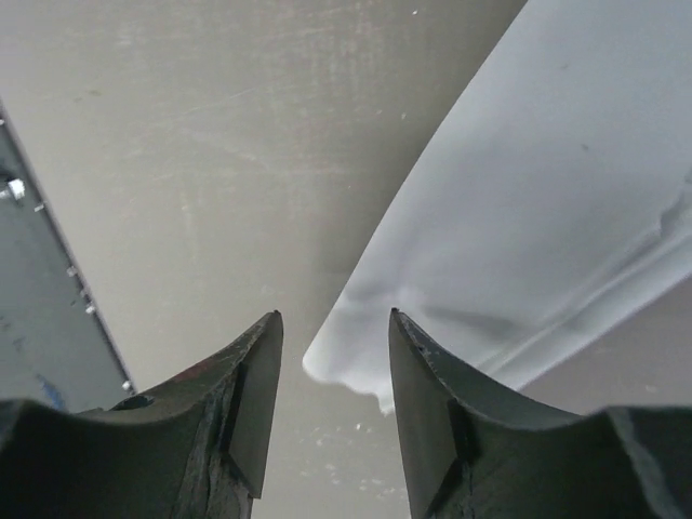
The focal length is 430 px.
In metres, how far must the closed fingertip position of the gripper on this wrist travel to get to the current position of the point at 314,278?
0.027

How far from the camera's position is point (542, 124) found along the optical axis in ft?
0.398

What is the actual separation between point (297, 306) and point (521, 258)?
9.0 centimetres

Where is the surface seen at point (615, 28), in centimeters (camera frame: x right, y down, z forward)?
(6.8, -6.0, 10.6)

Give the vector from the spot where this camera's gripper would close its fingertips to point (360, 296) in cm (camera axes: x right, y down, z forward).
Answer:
(1.0, -0.7, 2.0)

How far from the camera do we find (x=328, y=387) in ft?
0.659

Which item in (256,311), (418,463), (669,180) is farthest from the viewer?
(256,311)

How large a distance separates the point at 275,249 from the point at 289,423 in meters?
0.105

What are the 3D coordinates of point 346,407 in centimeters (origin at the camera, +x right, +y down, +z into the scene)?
(0.0, 7.0, 20.5)

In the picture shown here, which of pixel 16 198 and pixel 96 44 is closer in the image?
pixel 96 44

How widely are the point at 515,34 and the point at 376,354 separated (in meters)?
0.126

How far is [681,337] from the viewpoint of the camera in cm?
14.3

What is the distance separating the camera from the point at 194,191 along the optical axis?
0.164 m

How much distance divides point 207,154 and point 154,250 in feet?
0.186

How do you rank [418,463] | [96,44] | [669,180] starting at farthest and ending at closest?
[96,44] → [669,180] → [418,463]

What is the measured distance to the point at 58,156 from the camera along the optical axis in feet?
0.566

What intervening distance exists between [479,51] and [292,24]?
55 mm

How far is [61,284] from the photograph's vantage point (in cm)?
21.0

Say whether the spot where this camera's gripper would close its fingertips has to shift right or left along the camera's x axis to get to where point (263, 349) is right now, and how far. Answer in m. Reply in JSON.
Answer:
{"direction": "left", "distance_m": 0.018}

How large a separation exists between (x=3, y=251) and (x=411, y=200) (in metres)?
0.202

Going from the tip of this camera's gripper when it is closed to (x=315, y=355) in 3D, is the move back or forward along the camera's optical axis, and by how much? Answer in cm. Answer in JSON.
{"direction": "forward", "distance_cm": 4.3}

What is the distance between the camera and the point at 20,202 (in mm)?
190

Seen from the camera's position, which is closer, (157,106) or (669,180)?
(669,180)

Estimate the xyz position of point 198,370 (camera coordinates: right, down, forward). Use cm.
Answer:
(-3.2, 2.3, 9.2)

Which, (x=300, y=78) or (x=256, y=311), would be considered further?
(x=256, y=311)

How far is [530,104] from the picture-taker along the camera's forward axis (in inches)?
4.71

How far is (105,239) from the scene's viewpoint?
18.9 cm
